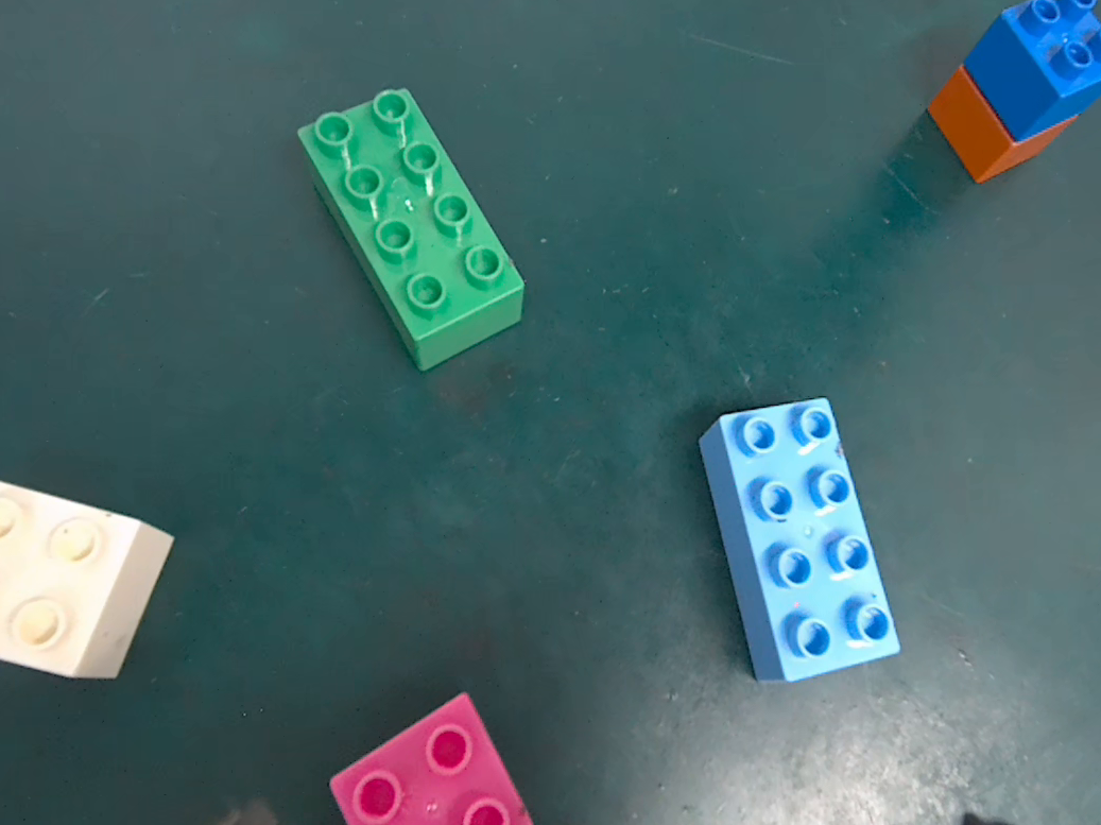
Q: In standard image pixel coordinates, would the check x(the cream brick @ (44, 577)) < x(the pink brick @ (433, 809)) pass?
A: yes
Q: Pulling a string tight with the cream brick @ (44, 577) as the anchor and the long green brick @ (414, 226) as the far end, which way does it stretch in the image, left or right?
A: right
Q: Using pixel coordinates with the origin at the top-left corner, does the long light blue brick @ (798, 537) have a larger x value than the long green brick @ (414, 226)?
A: yes
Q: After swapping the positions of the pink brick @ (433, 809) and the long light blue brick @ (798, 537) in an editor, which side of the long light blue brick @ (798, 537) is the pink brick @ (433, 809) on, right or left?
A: right
